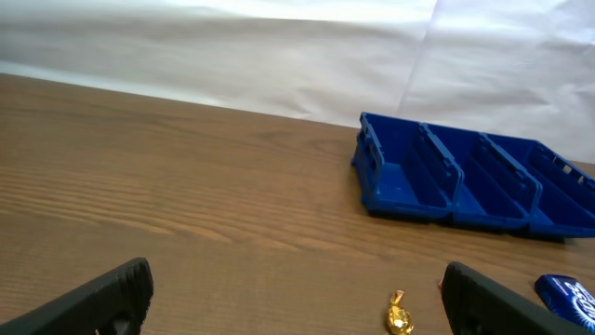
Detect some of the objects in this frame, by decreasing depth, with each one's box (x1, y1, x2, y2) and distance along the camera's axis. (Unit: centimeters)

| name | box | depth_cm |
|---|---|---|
| blue plastic bin | [352, 113, 462, 219] | 49.3 |
| blue plastic bin | [428, 125, 541, 230] | 41.8 |
| blue plastic bin | [489, 135, 595, 237] | 40.9 |
| blue candy packet | [535, 275, 595, 333] | 29.3 |

